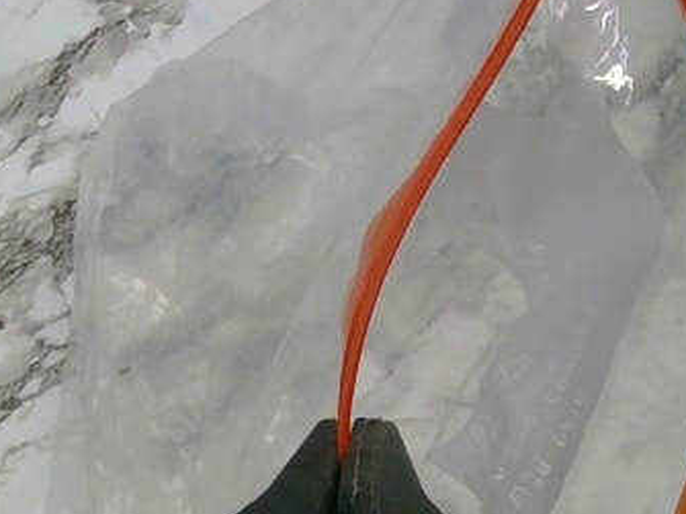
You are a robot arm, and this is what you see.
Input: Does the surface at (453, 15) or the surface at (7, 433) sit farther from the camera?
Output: The surface at (453, 15).
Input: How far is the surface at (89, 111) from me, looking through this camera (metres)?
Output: Roughly 0.398m.
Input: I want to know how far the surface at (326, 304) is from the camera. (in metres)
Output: Roughly 0.363m.
